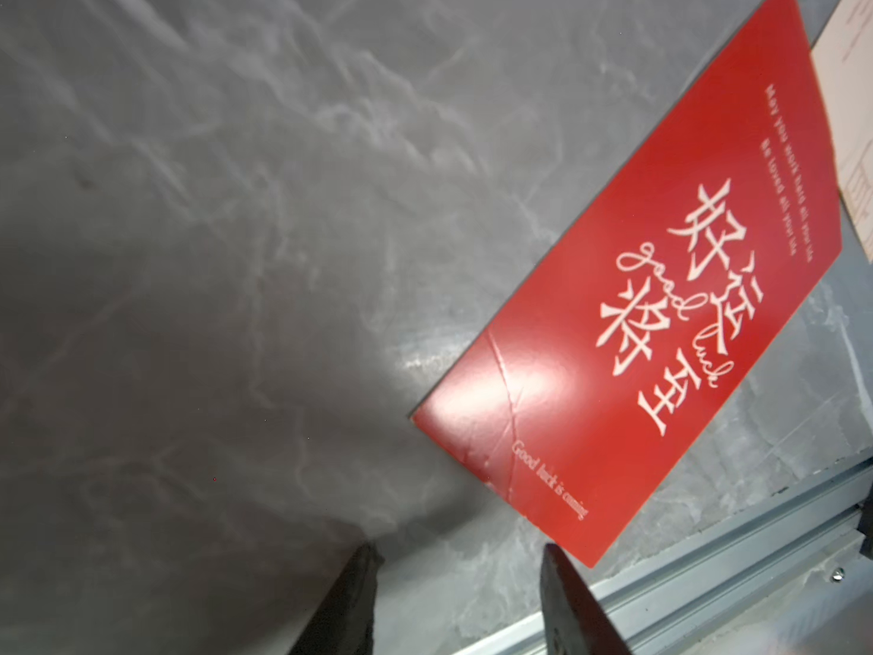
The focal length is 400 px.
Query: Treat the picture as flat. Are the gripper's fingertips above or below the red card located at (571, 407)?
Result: below
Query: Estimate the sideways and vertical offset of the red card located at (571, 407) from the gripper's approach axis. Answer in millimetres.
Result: 30 millimetres to the right, then 23 millimetres up
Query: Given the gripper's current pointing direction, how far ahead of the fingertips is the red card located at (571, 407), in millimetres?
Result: 28 millimetres
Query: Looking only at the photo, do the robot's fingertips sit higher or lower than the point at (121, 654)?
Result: higher
